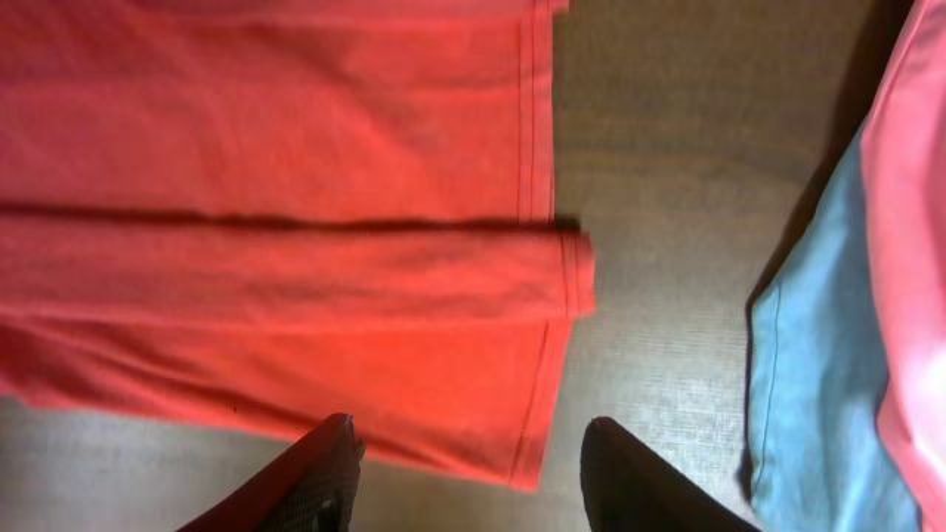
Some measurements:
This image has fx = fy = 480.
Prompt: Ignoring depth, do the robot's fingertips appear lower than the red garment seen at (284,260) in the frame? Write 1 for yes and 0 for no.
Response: 1

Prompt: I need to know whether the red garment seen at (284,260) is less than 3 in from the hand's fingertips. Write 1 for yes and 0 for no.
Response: 0

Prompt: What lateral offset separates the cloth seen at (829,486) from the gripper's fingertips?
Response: Right: 7.2 in

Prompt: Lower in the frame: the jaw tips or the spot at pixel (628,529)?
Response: The spot at pixel (628,529)

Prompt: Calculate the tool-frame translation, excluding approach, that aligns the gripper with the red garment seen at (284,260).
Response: Left: 3.9 in and down: 1.3 in

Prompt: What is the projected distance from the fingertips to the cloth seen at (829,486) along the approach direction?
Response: Around 4.0 in

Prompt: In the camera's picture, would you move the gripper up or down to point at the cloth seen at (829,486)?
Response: Down

